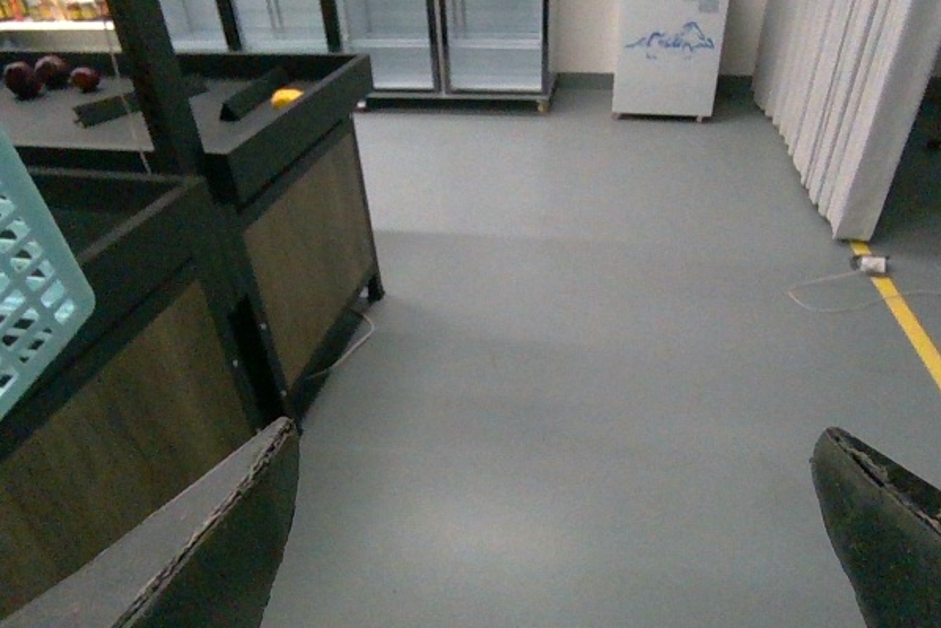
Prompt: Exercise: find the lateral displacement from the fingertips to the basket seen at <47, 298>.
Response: About 11.7 inches to the left.

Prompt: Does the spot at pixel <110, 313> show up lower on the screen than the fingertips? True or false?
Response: False.

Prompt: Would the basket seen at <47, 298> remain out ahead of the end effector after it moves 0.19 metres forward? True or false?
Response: True

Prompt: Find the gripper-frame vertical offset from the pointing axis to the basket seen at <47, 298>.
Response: The gripper should go 4.8 inches down.

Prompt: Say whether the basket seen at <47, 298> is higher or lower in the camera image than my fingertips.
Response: The basket seen at <47, 298> is higher in the camera image.

